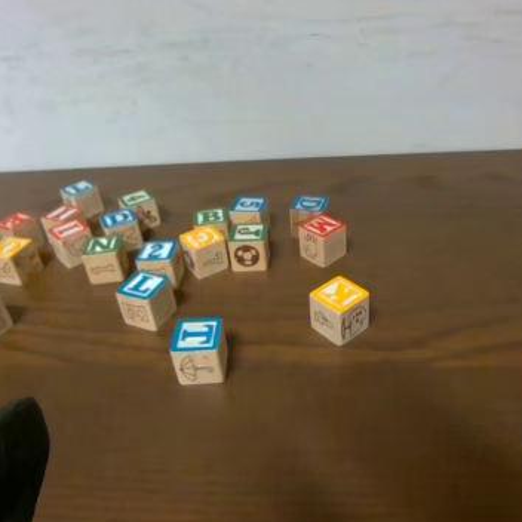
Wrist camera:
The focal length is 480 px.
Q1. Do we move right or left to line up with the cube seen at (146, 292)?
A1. Aligning the TCP with the cube seen at (146, 292) requires a shift to the left.

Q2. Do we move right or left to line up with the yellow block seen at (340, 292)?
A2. Aligning the TCP with the yellow block seen at (340, 292) requires a shift to the right.

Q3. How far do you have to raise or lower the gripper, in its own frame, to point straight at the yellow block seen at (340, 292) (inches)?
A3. The TCP, moving up or down in gripper coordinates to center on the yellow block seen at (340, 292), needs to go 3.4 in down.

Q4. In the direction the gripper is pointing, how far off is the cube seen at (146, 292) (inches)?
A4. The approach-axis offset between the TCP and the cube seen at (146, 292) is 9.2 in.

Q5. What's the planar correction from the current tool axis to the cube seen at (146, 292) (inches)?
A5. The in-plane displacement from the gripper axis to the cube seen at (146, 292) amounts to 3.8 in left and 3.7 in down.

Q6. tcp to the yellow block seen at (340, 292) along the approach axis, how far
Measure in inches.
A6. The forward distance from the fingertips along the approach axis to the yellow block seen at (340, 292) is 8.7 in.

